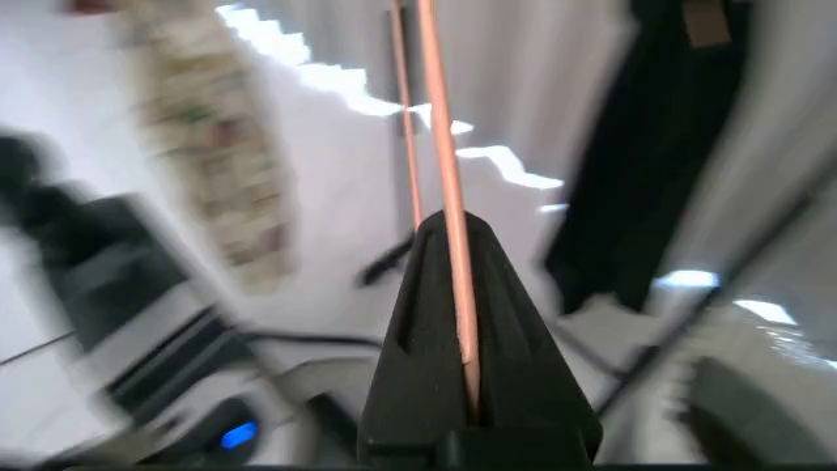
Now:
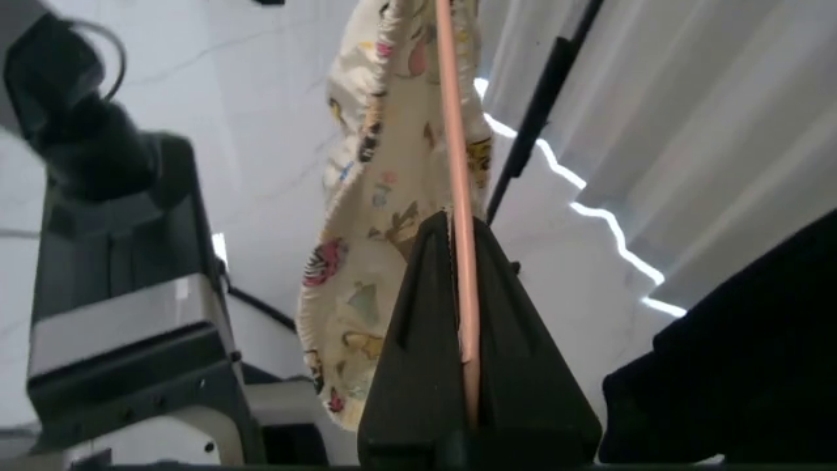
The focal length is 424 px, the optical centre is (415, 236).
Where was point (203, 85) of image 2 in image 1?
[88, 167]
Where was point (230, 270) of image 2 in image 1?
hidden
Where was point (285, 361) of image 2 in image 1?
[279, 367]
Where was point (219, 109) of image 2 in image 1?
[115, 182]
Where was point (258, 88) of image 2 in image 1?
[144, 149]
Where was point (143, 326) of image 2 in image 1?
[156, 333]
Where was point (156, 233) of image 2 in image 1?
[132, 270]
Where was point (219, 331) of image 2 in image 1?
[215, 315]
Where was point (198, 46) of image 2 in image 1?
[64, 132]
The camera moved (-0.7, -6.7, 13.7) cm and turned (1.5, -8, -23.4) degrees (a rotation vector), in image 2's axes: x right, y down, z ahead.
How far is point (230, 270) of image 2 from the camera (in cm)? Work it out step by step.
In image 1: hidden, so can't triangulate
Estimated depth: about 112.3 cm
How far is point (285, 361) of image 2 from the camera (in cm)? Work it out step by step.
In image 1: (279, 367)
Lens distortion: small
Corrected for the turn = (279, 367) rotated by (-1.5, 8, 23.4) degrees = (299, 322)
Parallax in y = 322 - 361 = -39 px
Pixels from centre = 322 - 236 = 86 px
Depth = (focal length * move down - pixels from centre * move ahead) / parallax = (424 * (-6.7) - 86 * 13.7) / (-39) = (-2840.8 - 1178.2) / (-39) = -4019 / (-39) = 103.1 cm
